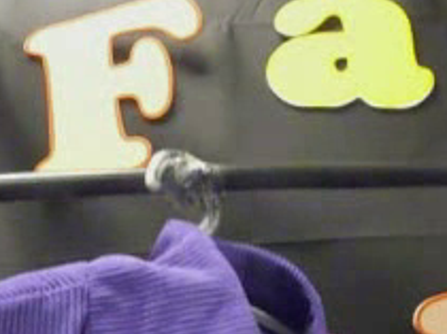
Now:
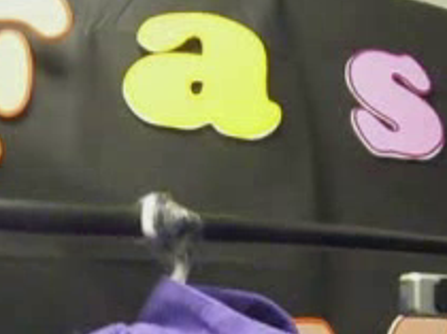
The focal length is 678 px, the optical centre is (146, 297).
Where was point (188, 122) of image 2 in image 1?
[336, 99]
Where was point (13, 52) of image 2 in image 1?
[152, 57]
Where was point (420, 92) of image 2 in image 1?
out of view
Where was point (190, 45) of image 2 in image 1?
[329, 24]
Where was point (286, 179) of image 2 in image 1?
out of view
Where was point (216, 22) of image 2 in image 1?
out of view
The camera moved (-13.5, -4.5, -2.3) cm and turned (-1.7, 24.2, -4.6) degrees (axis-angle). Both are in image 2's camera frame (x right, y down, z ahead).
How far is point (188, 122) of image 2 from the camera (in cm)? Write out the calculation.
In image 1: (336, 99)
Lens distortion: too large to triangulate
Depth by eye: about 85.1 cm
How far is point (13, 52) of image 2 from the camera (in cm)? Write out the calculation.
In image 1: (152, 57)
Lens distortion: too large to triangulate
Depth by eye: about 81.1 cm
